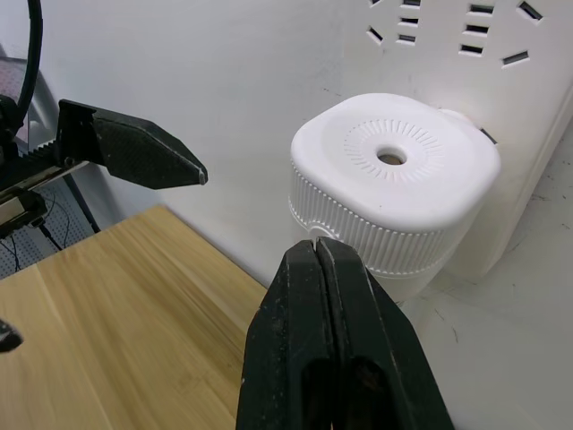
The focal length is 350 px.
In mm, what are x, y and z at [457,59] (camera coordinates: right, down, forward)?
(63, -56, 127)

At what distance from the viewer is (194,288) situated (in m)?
0.43

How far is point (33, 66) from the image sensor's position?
0.16 m

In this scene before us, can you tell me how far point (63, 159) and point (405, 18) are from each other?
0.15m

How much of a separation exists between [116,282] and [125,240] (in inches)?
3.24

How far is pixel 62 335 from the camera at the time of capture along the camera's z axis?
0.40 metres

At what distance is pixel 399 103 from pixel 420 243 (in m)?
0.06

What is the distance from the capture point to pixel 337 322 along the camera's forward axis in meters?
0.06

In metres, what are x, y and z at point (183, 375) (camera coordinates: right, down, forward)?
(-0.104, 0.165, 0.353)

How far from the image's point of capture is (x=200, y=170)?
129 millimetres

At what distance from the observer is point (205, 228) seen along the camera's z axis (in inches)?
20.30

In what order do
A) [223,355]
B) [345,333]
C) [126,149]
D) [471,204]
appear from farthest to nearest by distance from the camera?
[223,355]
[126,149]
[471,204]
[345,333]

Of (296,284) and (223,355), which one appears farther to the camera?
(223,355)

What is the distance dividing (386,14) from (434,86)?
35 mm

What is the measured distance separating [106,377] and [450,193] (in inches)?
15.24

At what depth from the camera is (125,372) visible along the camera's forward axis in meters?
0.36

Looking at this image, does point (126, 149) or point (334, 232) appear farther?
point (126, 149)

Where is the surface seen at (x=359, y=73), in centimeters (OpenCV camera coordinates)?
(3.4, -6.5, 16.2)

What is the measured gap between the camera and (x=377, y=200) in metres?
0.09

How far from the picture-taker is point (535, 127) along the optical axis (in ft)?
0.39

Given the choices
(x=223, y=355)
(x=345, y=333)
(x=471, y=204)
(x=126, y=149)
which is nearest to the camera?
(x=345, y=333)

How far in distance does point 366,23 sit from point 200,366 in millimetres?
341

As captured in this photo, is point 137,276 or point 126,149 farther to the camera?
point 137,276
